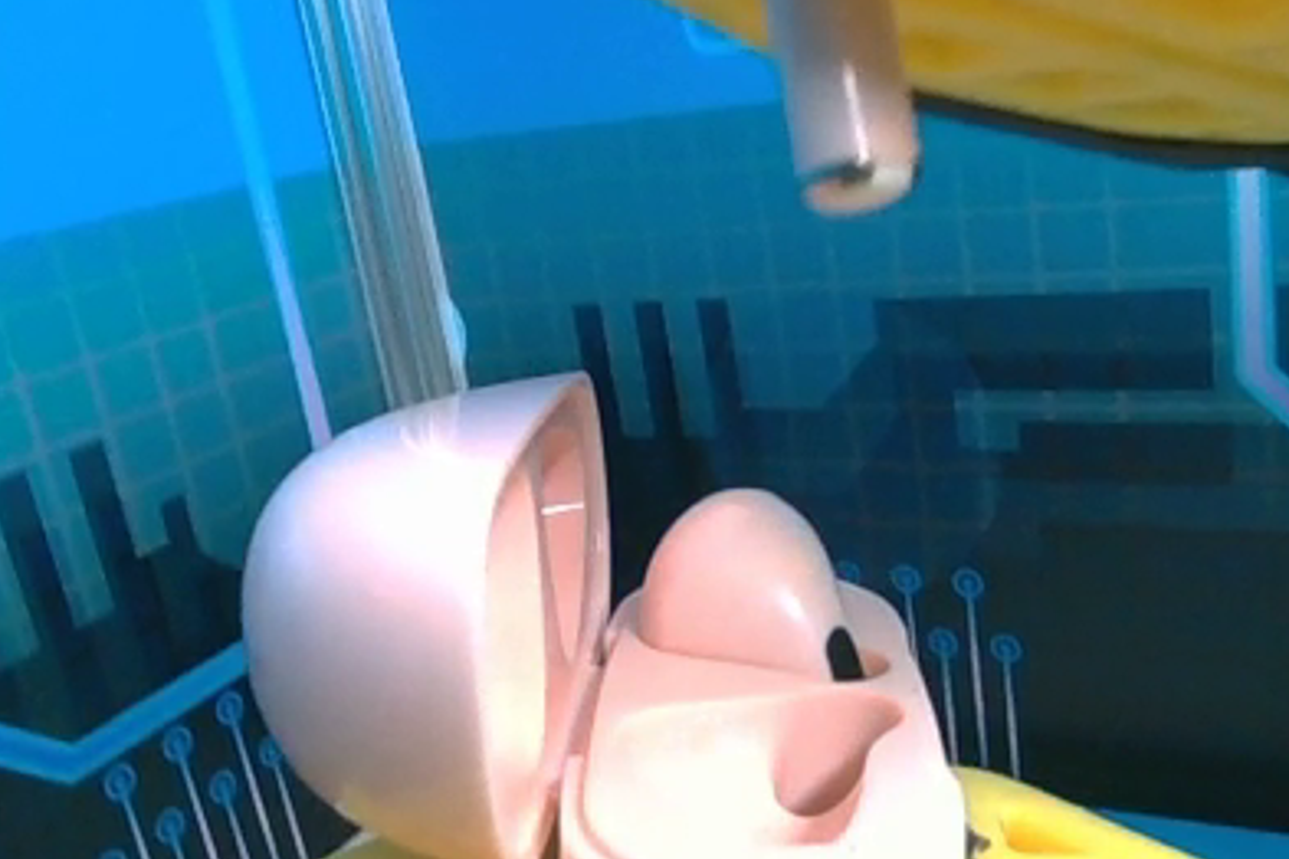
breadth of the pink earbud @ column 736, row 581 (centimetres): 1.2
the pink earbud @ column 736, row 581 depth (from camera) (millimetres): 78
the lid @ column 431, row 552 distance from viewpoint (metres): 0.064
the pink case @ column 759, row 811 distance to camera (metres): 0.065
